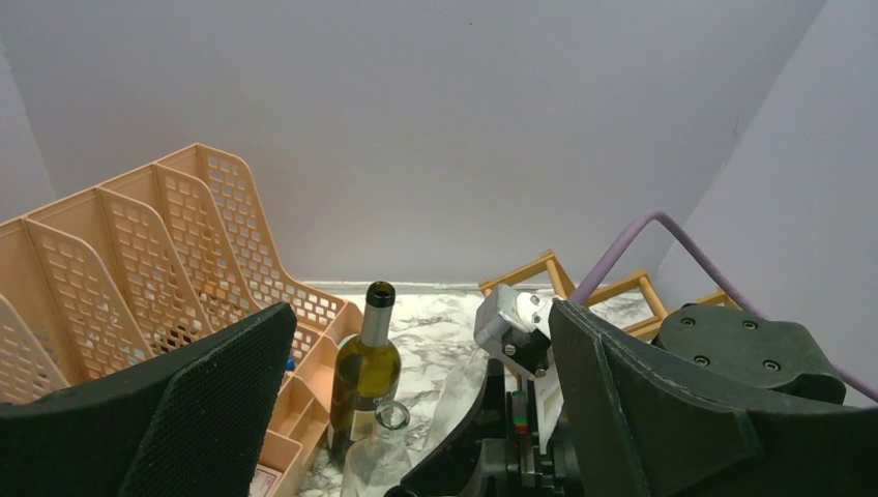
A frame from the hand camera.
gap between jaw tips and the bottle at (367,361)?
a. 19.8 cm
b. 34.3 cm
c. 103.4 cm
d. 59.6 cm
b.
